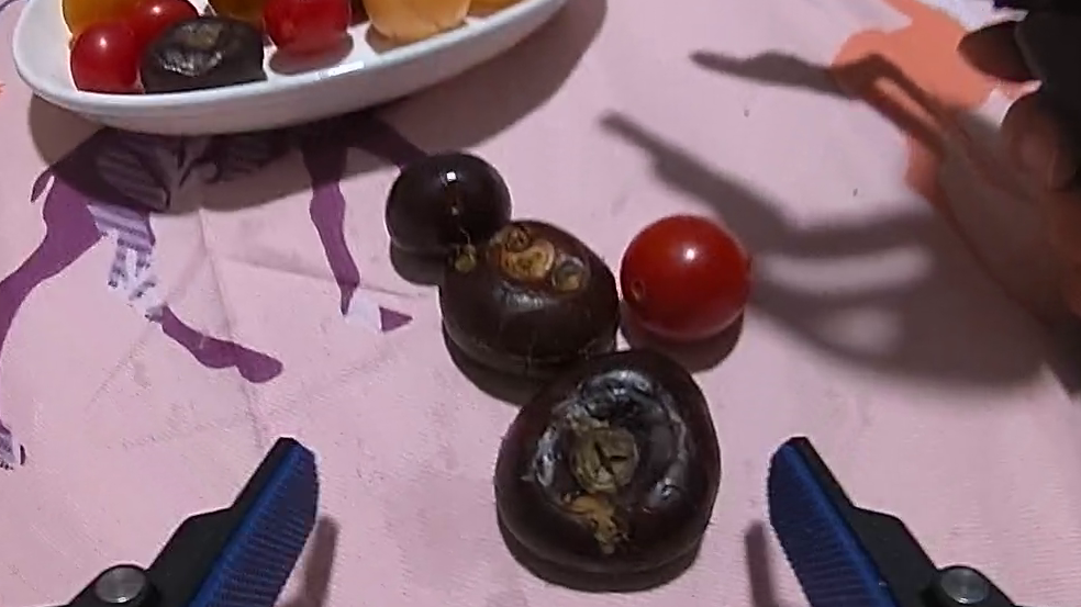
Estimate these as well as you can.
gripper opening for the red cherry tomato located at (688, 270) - 1.2 in
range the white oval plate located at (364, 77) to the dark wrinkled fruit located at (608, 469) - 4.8 in
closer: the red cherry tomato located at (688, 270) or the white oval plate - The red cherry tomato
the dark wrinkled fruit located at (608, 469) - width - 1.6 in
